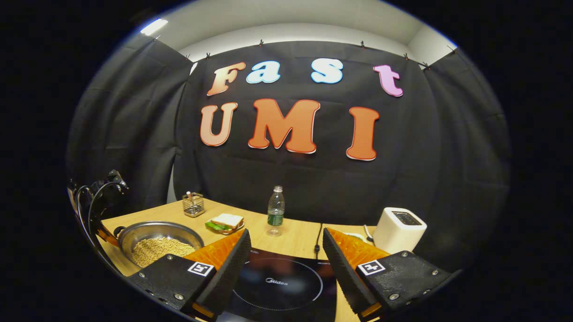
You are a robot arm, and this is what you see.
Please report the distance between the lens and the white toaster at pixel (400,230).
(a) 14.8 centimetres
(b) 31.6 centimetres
b

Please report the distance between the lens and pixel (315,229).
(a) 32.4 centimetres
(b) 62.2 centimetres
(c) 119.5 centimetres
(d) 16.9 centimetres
b

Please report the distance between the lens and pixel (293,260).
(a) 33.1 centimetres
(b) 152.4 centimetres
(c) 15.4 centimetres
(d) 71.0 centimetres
a

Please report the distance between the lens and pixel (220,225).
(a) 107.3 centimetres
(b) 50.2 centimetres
b

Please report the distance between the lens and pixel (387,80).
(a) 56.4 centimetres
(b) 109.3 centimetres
a

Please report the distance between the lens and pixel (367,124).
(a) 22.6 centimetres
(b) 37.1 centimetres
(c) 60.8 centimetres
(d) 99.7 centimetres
c

